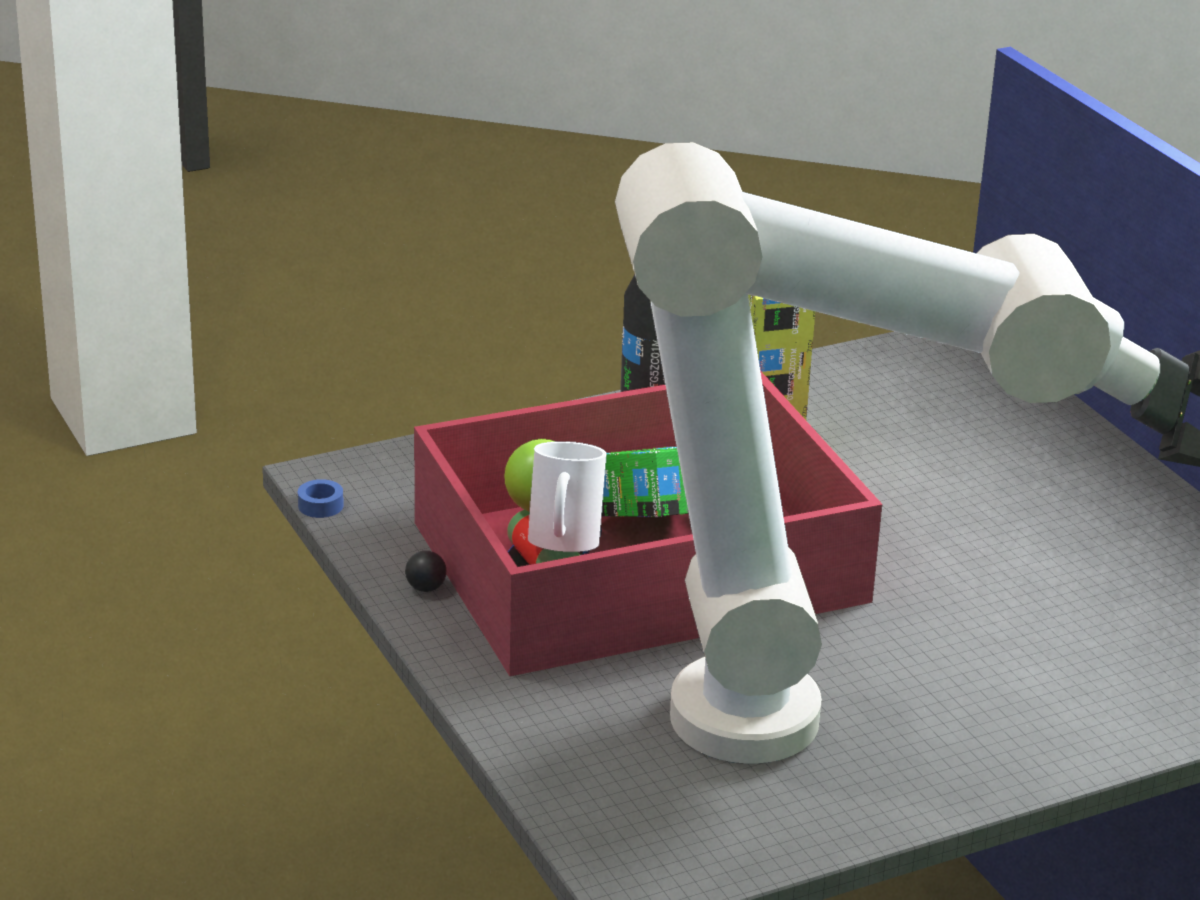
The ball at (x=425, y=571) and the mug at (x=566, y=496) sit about 18 centimeters from each other.
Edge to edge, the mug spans 7 centimeters.
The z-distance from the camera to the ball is 265 centimeters.
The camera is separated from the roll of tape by 279 centimeters.
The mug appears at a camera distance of 258 centimeters.
